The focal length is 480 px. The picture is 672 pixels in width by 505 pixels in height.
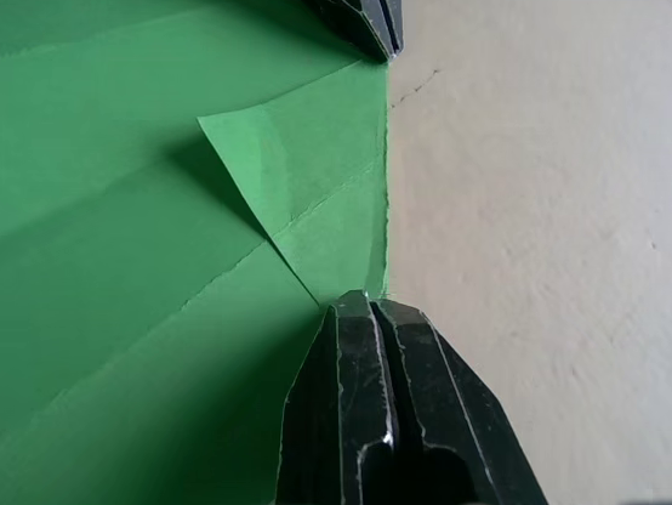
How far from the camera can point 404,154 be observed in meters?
0.132

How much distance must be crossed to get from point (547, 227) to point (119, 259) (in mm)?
108

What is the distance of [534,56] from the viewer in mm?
170

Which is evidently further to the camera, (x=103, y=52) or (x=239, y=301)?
(x=103, y=52)

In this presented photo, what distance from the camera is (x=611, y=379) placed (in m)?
0.108

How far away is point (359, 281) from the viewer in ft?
0.361

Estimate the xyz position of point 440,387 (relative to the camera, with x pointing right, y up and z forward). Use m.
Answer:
(0.015, -0.019, 0.066)

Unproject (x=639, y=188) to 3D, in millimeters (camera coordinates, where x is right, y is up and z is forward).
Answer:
(96, 20, 148)

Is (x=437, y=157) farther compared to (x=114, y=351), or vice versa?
(x=437, y=157)

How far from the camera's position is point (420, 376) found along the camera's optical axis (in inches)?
2.64

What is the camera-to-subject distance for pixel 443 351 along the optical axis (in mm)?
72

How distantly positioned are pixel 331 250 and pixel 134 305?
1.73 inches

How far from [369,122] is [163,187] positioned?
0.194ft

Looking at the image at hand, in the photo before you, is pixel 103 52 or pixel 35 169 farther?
pixel 103 52

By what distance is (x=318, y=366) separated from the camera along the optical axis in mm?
70

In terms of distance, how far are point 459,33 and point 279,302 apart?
4.70 inches

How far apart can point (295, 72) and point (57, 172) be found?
0.068m

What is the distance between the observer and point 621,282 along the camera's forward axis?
4.92 inches

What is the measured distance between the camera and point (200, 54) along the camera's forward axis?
0.130 metres

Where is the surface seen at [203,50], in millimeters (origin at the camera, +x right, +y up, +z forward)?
(-37, 56, 131)

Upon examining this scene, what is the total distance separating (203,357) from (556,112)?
13.7 cm
